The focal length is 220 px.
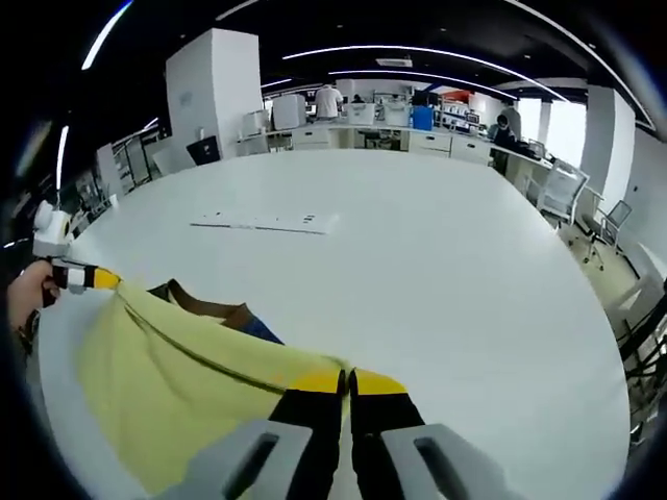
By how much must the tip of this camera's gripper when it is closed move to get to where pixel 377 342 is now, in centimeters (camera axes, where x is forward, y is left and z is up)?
(4.1, -1.6, -0.6)

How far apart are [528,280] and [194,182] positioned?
97.3 centimetres

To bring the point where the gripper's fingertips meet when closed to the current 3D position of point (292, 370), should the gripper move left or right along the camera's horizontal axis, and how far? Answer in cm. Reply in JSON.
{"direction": "left", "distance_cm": 4.4}

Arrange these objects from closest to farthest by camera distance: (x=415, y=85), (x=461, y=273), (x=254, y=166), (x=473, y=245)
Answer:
1. (x=461, y=273)
2. (x=473, y=245)
3. (x=254, y=166)
4. (x=415, y=85)

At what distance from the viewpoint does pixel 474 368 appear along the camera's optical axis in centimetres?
14.0

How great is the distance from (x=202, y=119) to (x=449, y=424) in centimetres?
304.8

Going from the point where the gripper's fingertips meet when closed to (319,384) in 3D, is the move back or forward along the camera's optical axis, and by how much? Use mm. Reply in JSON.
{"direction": "back", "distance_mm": 40}

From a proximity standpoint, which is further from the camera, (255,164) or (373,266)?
(255,164)

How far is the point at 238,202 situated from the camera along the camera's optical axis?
41.5 cm

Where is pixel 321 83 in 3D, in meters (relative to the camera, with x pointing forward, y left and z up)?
(4.439, 0.621, 4.996)

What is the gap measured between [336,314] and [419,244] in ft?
0.484

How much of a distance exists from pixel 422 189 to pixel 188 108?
304.7 centimetres

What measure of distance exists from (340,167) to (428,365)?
548 mm

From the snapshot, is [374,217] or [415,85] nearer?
[374,217]

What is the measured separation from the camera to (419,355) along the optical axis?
15.6 centimetres

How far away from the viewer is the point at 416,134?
1.628 metres

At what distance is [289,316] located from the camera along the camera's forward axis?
0.631ft

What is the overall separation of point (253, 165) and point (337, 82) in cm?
624.8

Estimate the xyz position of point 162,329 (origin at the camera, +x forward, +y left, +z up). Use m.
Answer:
(0.148, 0.172, -0.060)

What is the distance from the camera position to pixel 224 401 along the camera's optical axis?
11.7 cm

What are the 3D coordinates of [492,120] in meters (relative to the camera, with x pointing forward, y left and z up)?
(3.333, -3.403, 3.361)

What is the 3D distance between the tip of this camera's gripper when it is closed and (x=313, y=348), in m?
0.054

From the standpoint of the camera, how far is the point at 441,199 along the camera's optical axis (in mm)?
384

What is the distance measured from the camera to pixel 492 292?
200mm

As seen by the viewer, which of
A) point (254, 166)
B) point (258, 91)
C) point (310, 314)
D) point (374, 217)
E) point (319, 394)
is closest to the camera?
point (319, 394)

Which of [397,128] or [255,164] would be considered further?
[397,128]

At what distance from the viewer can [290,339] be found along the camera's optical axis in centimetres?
17.4
